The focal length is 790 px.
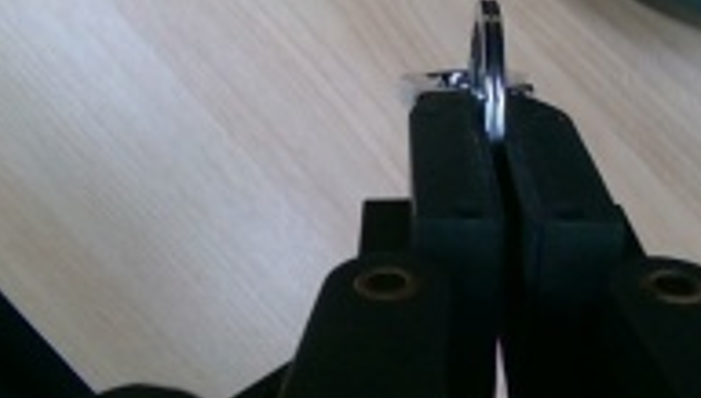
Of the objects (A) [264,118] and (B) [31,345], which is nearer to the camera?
(A) [264,118]

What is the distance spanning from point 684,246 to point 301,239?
12.1 cm

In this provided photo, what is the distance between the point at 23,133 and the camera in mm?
261

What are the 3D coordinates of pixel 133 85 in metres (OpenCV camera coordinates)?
(-0.068, -0.036, 0.254)

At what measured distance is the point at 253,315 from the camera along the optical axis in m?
0.262

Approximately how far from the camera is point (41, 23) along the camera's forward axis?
0.255 m

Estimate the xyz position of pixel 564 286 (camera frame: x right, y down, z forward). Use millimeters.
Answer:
(22, 9, 81)

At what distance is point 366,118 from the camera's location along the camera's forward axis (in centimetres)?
24.7

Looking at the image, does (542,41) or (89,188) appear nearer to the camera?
(542,41)

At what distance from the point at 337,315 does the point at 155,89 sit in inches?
7.76

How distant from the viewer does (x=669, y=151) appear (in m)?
0.238

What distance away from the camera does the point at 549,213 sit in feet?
0.265

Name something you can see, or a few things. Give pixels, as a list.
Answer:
- small metal key ring [487, 67]

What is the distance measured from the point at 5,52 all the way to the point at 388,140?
125mm

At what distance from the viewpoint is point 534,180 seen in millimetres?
88

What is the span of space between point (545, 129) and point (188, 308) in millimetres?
184

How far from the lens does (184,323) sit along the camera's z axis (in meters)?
0.265

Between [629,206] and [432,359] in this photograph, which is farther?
[629,206]
